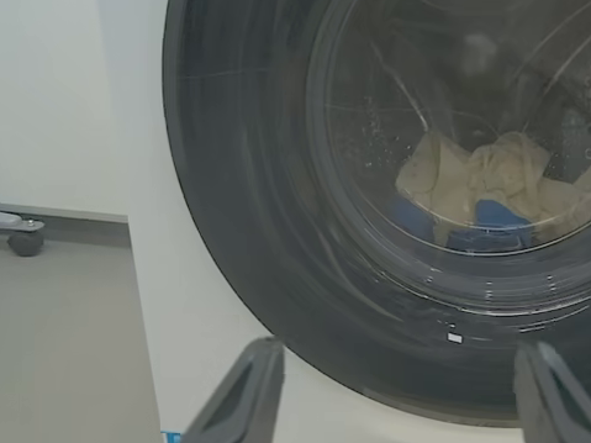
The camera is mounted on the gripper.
point [183, 289] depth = 54.4 centimetres
point [31, 21] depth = 110.3 centimetres
point [181, 164] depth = 45.5 centimetres
point [400, 291] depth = 49.1 centimetres
point [181, 373] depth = 58.2 centimetres
point [132, 89] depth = 48.6 centimetres
sensor-to-point [42, 228] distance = 130.4 centimetres
